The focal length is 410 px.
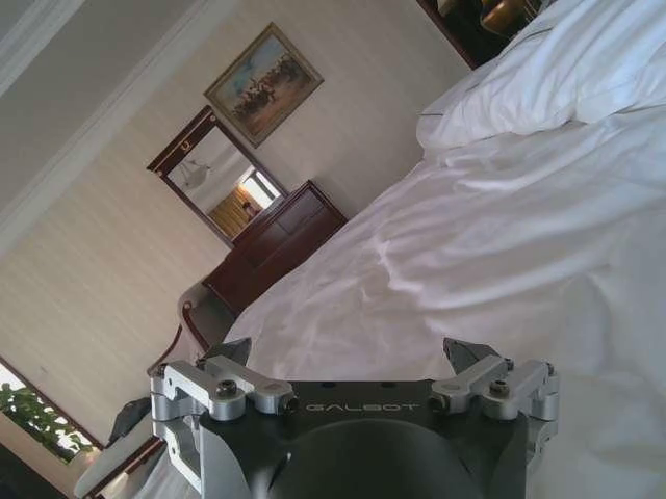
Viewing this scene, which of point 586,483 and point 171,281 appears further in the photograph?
point 171,281

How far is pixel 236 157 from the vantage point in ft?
11.159

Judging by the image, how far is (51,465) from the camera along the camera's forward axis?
4.353 meters

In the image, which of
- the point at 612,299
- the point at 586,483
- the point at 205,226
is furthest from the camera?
the point at 205,226

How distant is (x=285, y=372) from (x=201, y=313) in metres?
2.607

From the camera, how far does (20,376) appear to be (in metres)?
3.797

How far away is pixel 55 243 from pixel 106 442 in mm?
1976

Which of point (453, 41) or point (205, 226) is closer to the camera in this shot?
point (453, 41)

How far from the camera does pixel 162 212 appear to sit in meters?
3.527

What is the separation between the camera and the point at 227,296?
10.468ft

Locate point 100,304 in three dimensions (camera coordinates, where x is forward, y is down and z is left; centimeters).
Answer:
(367.5, 45.8, 206.8)

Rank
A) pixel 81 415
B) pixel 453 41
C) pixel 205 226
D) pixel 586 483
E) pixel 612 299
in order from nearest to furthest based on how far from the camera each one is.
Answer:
pixel 586 483 → pixel 612 299 → pixel 453 41 → pixel 205 226 → pixel 81 415

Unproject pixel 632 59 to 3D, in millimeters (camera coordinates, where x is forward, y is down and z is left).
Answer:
(424, -204, -318)

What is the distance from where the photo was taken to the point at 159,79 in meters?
3.304

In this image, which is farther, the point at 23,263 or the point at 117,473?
the point at 23,263

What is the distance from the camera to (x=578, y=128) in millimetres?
572

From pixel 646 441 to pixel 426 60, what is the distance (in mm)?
3553

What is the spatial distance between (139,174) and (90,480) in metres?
2.499

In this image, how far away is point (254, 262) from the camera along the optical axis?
314.1 centimetres

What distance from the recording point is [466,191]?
0.694 m

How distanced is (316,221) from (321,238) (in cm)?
12.9

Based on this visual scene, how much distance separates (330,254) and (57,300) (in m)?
3.496

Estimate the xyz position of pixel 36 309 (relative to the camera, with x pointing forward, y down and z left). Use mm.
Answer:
(3684, 507, 2657)
